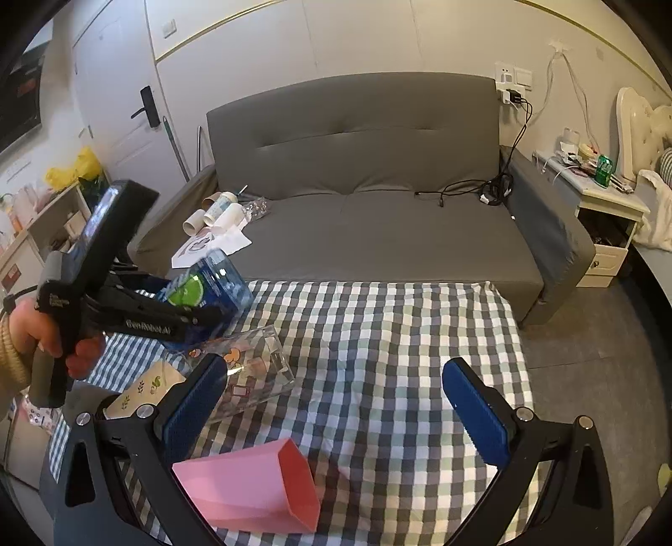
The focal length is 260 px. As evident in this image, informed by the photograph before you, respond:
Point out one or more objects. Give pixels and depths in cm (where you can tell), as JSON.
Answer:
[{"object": "pink box", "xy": [251, 487], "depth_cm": 10.4}, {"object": "grey sofa", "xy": [378, 209], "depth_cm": 79.8}, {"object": "cloth", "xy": [378, 357], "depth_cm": 21.2}, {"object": "clear cartoon-print glass", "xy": [248, 370]}]

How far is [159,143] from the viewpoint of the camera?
40.87 inches

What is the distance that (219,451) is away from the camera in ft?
0.56

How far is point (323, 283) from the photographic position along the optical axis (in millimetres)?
295

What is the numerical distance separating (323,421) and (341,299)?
0.13 m

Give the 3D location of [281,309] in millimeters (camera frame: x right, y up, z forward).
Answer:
(-60, -30, 277)

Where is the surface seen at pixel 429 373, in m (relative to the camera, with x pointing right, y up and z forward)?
(0.078, -0.077, 0.199)

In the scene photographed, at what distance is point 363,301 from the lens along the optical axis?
0.26m

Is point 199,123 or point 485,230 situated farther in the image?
point 199,123

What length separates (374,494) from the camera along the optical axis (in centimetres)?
13.5

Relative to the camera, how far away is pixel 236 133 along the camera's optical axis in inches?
34.91

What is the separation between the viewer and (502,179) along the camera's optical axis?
0.74 meters

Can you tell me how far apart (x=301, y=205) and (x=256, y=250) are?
0.27 metres

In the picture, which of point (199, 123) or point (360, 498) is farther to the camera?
point (199, 123)

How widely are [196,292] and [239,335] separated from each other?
7.5cm

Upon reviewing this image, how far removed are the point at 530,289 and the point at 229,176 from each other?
3.819ft

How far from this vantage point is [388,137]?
0.79 meters

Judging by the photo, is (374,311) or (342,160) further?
(342,160)
